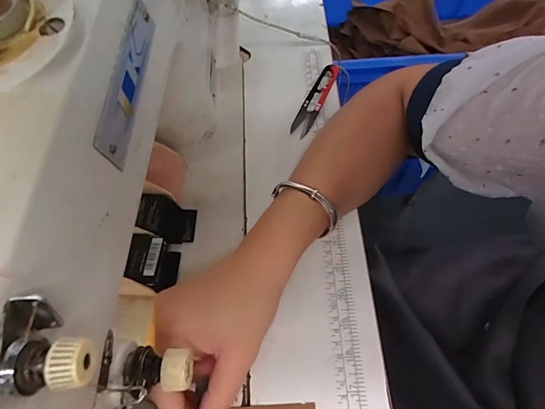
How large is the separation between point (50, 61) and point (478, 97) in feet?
0.896

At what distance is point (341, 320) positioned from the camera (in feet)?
1.020

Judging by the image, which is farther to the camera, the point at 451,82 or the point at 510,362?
the point at 510,362

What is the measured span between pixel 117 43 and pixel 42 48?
0.041 metres

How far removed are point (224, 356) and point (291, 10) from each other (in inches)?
18.36

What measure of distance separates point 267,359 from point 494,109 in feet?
0.857

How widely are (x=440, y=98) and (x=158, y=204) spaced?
0.266m

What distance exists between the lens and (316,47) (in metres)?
0.450

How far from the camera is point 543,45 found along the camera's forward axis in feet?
0.826

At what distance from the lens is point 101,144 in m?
0.165

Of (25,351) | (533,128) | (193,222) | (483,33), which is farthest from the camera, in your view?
(483,33)

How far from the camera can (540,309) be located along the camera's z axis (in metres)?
0.360

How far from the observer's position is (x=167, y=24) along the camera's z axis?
266 millimetres

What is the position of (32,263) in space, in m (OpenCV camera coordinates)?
(-0.084, 0.021, 0.126)

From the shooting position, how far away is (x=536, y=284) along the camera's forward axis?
1.308 ft

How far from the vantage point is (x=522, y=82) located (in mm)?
246

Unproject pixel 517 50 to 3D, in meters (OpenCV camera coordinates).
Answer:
(0.177, -0.111, 0.259)

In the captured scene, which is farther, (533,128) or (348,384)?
(348,384)

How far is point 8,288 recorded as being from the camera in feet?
0.383

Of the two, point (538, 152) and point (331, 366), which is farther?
point (331, 366)

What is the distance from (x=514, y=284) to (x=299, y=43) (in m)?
0.397

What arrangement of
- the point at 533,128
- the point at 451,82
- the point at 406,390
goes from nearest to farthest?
1. the point at 533,128
2. the point at 451,82
3. the point at 406,390

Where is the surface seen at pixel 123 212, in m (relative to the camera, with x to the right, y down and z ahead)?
(-0.075, 0.004, 0.181)
